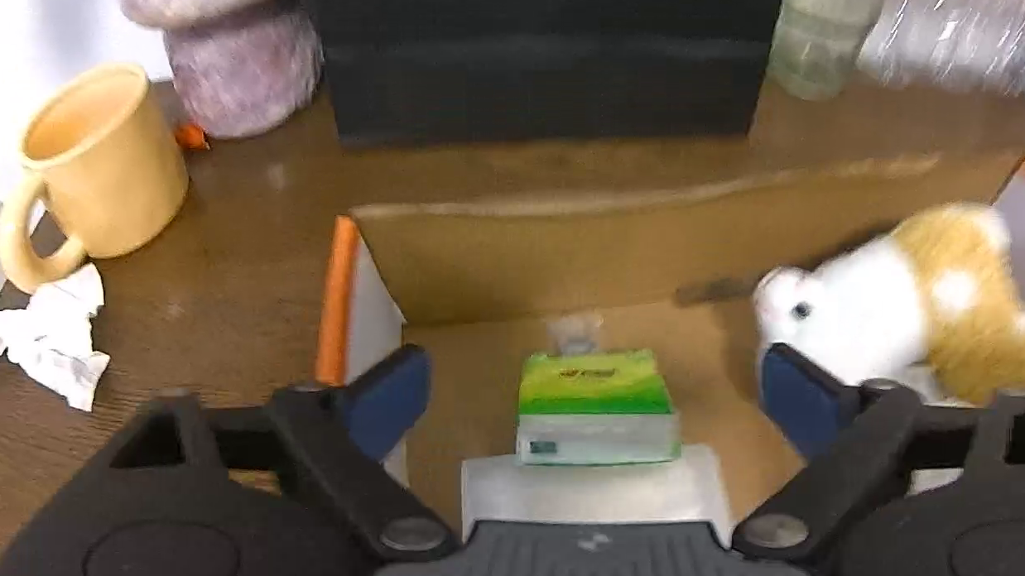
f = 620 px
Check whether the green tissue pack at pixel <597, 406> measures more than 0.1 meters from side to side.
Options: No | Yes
No
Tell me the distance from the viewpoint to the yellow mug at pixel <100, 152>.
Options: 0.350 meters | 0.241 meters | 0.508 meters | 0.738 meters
0.241 meters
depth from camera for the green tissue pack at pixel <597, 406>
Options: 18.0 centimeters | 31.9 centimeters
18.0 centimeters
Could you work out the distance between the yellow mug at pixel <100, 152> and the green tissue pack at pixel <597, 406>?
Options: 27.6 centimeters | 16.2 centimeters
27.6 centimeters
